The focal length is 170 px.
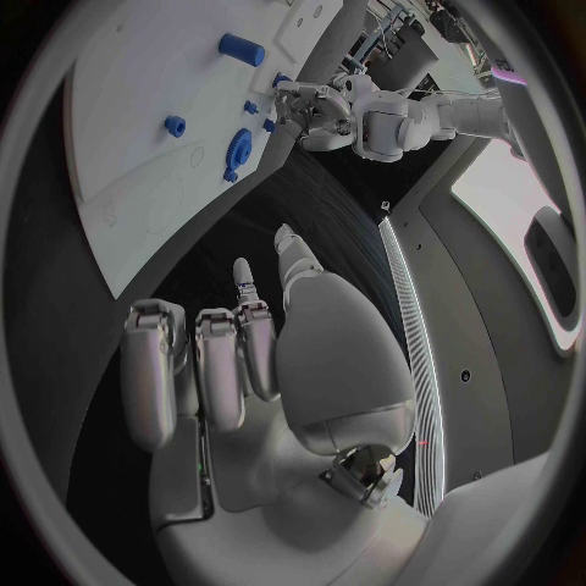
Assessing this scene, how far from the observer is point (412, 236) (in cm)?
190.4

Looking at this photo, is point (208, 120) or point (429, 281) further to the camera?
point (429, 281)

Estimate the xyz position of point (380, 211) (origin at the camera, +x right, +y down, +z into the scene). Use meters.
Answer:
(1.699, -1.204, 2.621)

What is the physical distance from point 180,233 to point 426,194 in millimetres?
3211

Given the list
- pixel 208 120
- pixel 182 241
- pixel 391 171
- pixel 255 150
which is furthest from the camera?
pixel 391 171

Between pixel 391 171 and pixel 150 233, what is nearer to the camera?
pixel 150 233

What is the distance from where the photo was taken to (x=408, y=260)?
179.5 centimetres

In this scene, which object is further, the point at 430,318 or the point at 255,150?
the point at 430,318

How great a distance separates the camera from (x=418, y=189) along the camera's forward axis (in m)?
2.139

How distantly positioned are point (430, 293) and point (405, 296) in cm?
28.0

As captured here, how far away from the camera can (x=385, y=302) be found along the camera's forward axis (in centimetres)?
139.0

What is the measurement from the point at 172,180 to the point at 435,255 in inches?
91.14

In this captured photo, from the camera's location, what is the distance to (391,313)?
1369mm

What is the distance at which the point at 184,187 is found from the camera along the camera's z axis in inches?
6.58

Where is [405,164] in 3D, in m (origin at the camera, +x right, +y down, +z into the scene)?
(2.048, -1.799, 2.091)

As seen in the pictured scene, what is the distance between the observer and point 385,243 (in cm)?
225.3

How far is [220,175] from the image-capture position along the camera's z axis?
0.235 m

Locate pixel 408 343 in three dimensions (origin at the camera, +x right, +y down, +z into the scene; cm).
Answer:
(113.4, 38.5, 128.1)

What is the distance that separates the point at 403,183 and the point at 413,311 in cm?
208.0

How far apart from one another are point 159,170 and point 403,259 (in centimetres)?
241.4

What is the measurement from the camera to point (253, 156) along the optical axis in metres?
0.321

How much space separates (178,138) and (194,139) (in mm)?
28

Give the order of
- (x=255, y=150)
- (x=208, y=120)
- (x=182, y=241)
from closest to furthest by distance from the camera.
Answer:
1. (x=208, y=120)
2. (x=182, y=241)
3. (x=255, y=150)
